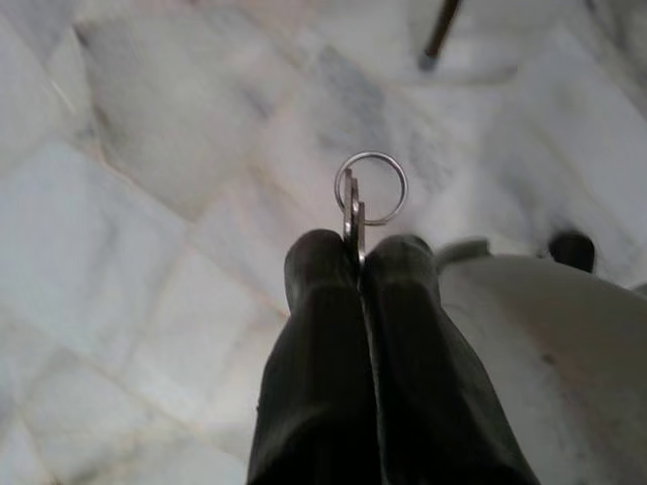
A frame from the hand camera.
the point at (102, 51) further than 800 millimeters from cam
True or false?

false

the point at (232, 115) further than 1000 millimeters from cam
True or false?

false

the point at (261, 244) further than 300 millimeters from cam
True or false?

true

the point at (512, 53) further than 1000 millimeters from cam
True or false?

false

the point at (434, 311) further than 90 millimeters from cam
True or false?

false

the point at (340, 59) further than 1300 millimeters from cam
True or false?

false

